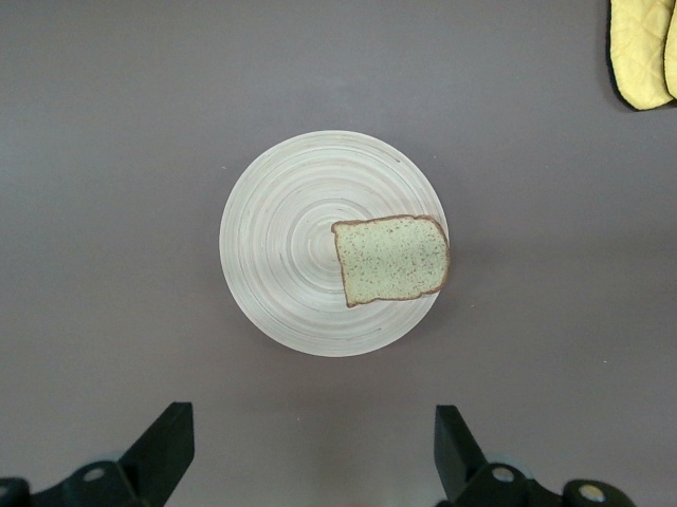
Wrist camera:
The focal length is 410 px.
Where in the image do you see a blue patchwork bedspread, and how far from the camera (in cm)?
can't see any blue patchwork bedspread
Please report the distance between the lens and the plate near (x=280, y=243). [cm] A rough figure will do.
56
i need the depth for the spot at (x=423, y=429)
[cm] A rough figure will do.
62
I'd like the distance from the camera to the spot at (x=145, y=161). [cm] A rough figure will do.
56
